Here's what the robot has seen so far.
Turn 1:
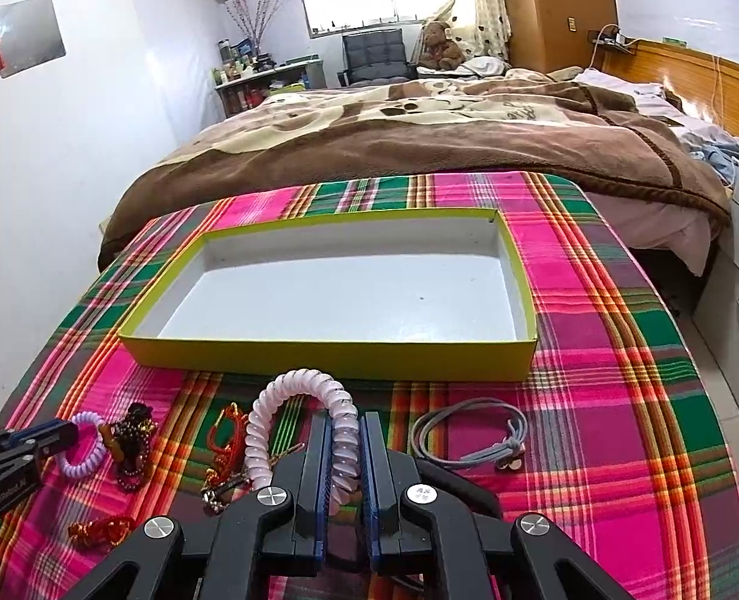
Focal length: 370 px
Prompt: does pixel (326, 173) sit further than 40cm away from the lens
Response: Yep.

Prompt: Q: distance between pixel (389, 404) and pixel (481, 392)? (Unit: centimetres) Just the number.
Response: 5.2

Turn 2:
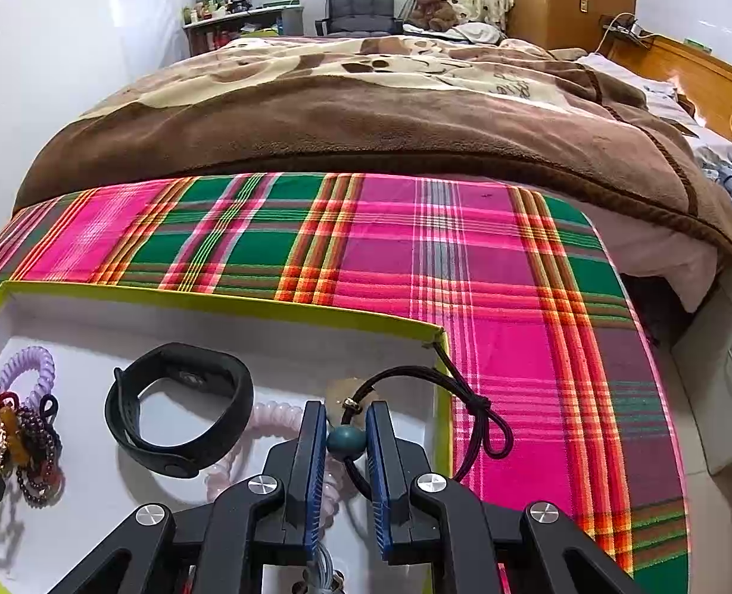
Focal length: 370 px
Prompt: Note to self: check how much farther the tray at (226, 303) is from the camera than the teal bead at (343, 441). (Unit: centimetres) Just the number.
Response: 3.5

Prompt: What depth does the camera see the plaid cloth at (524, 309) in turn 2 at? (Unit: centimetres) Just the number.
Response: 18.1

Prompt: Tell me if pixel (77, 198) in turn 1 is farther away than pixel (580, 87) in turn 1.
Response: Yep.

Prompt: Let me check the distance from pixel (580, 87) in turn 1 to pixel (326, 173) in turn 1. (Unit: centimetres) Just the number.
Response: 105.7

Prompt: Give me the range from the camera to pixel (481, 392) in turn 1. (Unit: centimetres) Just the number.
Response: 19.1

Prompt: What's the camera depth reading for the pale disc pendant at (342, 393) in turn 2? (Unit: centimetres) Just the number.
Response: 13.3

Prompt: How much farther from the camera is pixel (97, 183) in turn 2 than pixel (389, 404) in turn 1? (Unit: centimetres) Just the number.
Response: 34.2

